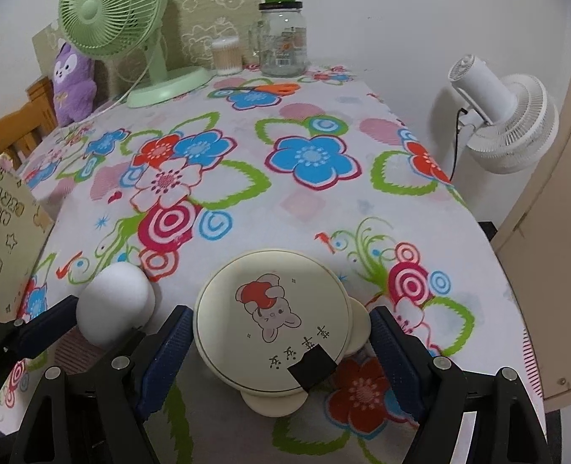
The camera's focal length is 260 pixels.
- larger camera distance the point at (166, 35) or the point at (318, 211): The point at (166, 35).
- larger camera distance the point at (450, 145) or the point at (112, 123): The point at (450, 145).
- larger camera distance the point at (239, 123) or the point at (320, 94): The point at (320, 94).
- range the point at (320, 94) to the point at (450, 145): 23 inches.
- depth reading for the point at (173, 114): 12 inches.
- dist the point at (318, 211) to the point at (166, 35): 22 inches.
